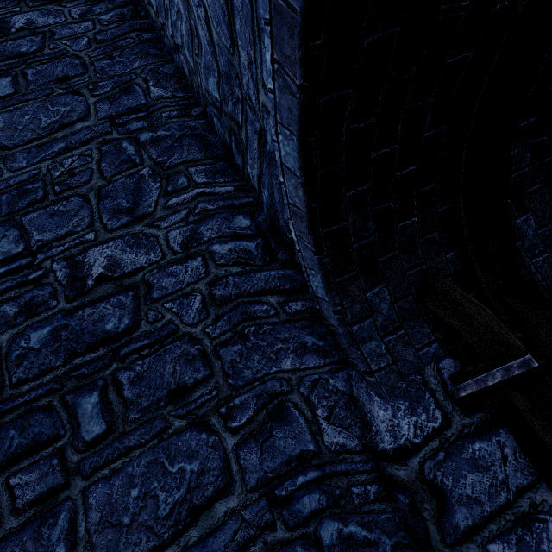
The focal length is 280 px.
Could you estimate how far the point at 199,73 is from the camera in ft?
8.38

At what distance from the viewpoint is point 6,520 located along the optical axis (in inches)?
64.4

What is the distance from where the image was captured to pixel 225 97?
2.25 metres

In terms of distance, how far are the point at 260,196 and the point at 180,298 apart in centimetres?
107

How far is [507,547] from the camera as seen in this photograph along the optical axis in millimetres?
1492

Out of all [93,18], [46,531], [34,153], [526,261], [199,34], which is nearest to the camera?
[46,531]

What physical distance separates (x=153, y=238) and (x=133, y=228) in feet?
0.70

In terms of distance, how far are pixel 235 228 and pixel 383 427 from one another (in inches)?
71.1

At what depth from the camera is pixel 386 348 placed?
1.83m

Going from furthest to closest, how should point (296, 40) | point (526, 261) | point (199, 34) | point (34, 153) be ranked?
1. point (34, 153)
2. point (199, 34)
3. point (526, 261)
4. point (296, 40)

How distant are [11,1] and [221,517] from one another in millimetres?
5984

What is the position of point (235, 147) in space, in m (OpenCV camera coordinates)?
(-0.36, -1.14, 2.45)

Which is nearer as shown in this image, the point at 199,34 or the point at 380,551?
the point at 380,551

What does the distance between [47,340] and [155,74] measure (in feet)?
9.42

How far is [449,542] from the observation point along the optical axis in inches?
59.2

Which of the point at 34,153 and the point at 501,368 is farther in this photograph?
the point at 34,153

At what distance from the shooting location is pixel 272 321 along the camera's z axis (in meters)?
2.10

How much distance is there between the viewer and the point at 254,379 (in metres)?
1.96

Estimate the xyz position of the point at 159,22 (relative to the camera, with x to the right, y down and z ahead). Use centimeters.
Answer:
(-129, -280, 305)

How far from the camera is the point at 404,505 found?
1.67 m

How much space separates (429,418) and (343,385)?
54 cm

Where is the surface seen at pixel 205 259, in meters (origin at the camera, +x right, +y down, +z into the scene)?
(-0.58, -0.14, 2.28)

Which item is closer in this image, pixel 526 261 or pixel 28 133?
pixel 526 261
